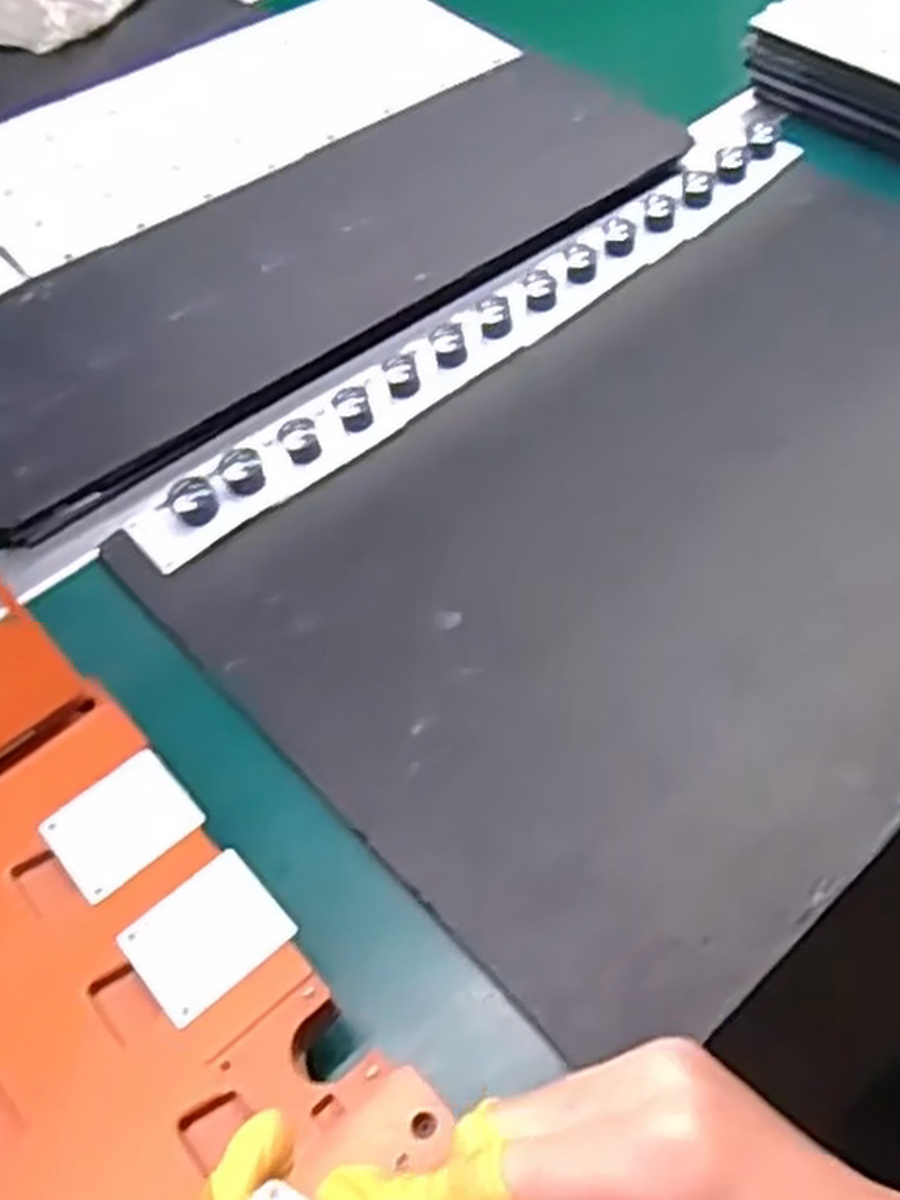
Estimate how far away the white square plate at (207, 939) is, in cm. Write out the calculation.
Edge pixels: (146, 988), (267, 890)
Actual size ≈ 5.6 cm
Size in the image = √((267 - 146)² + (988 - 890)²) = 156 px
Focal length ≈ 1100 px
Distance = focal length × actual size / size in the image = 1100 × 5.6 / 156 = 39.5 cm
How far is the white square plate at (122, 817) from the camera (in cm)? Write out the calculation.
Edge pixels: (61, 868), (179, 781)
Actual size ≈ 5.6 cm
Size in the image = √((179 - 61)² + (868 - 781)²) = 147 px
Distance = focal length × actual size / size in the image = 1100 × 5.6 / 147 = 41.9 cm
